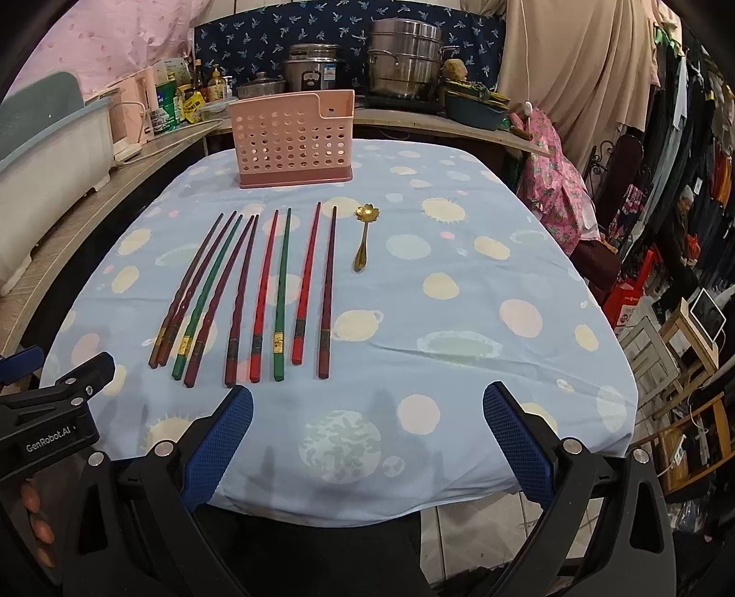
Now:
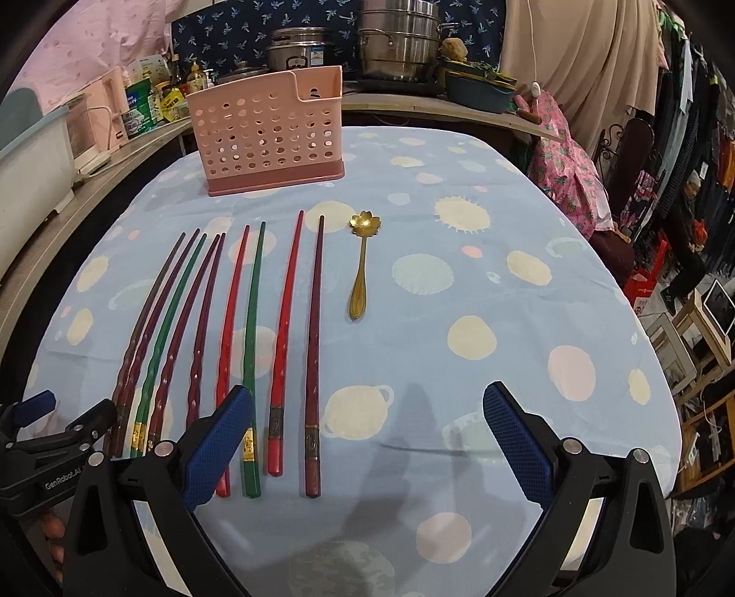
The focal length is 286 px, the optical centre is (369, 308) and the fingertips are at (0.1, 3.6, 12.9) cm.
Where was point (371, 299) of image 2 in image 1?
[370, 260]
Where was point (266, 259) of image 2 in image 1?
[293, 233]
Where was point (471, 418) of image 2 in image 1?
[438, 335]
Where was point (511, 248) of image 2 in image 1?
[479, 234]
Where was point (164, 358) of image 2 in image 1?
[211, 294]
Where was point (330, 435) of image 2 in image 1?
[337, 338]
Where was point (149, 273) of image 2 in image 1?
[193, 241]
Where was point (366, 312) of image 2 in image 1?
[366, 267]
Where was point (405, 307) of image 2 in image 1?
[394, 266]
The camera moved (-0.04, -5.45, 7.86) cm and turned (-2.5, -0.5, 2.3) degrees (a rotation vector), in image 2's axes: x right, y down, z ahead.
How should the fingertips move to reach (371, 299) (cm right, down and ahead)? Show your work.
Same point in image 1: (370, 260)
Lens distortion: small
With the camera's turn undone = (370, 260) rotated by (2.5, 0.5, -2.3) degrees = (370, 247)
Parallax in y = 247 - 299 = -52 px
Pixels from centre = 247 - 308 = -61 px
Depth = (focal length × move down - pixels from centre × move ahead) / parallax = (286 × (-5.45) - (-61) × 7.86) / (-52) = (-1558.7 - (-479.46)) / (-52) = -1079.24 / (-52) = 20.8 cm
Right of the camera = (x - centre x) × depth / focal length = (371 - 369) × 20.8 / 286 = 0.1 cm
Down from the camera = (y - centre y) × depth / focal length = (299 - 308) × 20.8 / 286 = -0.7 cm
From the fingertips = (right, down, depth) - fingertips = (0.1, -0.7, 20.8) - (0.1, 3.6, 12.9) = (0.0, -4.3, 7.9) cm
If I closed now, would that point be between the fingertips? no
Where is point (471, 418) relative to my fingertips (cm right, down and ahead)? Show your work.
Same point in image 1: (438, 335)
Lens distortion: too large to triangulate
Depth ≈ 15.0 cm
Right of the camera ≈ 6.0 cm
Down from the camera ≈ 6.4 cm
From the fingertips = (right, down, depth) - fingertips = (6.0, 6.4, 15.0) - (0.1, 3.6, 12.9) = (5.9, 2.8, 2.1) cm
If I closed now, would that point be between the fingertips? no
